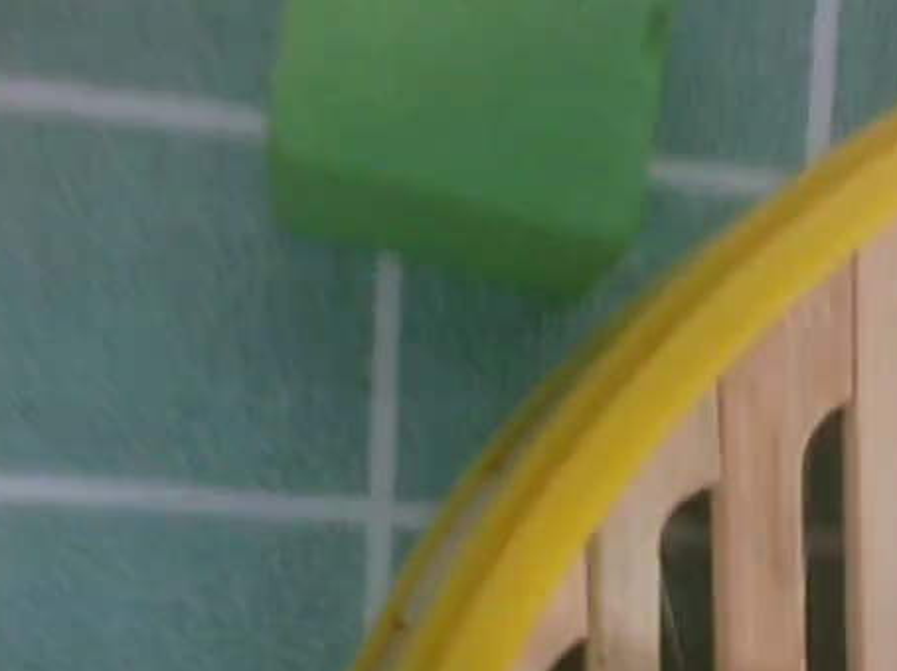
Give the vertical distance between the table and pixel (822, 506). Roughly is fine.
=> It's 25 mm up.
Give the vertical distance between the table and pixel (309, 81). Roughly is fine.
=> Its height is 36 mm.
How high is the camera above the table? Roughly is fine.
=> It's 201 mm up.
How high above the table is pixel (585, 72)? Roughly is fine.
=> It's 37 mm up.
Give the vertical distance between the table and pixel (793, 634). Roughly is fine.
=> Its height is 28 mm.
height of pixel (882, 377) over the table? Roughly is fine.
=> It's 29 mm up.
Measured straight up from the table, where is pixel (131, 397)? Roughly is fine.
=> Its height is 0 mm.
